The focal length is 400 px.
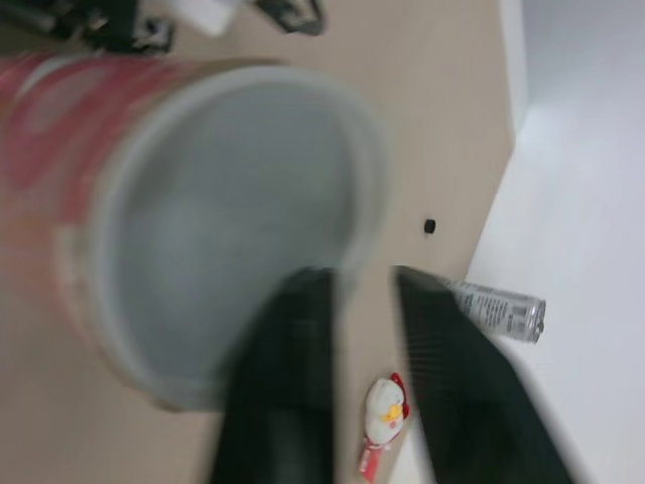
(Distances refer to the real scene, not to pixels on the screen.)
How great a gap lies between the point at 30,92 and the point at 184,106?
0.05 metres

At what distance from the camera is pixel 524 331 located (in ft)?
1.60

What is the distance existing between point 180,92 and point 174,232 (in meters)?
0.03

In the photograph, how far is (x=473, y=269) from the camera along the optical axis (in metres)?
0.70

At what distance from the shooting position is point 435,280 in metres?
0.09

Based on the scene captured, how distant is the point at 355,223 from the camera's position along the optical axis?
0.364 ft

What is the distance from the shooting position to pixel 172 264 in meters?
0.08

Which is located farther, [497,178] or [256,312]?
[497,178]

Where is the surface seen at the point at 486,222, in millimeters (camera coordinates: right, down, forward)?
(300, -39, 732)

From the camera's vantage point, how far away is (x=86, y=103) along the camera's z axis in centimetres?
7.2

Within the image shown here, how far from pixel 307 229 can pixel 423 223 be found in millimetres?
410

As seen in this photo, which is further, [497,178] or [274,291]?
[497,178]

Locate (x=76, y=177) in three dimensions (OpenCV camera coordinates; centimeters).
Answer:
(-4.1, -1.1, 6.4)

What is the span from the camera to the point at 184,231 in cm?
8.5

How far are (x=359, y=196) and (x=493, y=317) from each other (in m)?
0.46

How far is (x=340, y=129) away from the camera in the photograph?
103 millimetres

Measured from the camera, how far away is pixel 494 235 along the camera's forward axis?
71.2cm

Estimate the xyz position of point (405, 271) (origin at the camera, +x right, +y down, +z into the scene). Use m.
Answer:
(0.019, 0.007, 0.094)

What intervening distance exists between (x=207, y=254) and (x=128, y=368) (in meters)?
0.03

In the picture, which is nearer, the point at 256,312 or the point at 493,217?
the point at 256,312
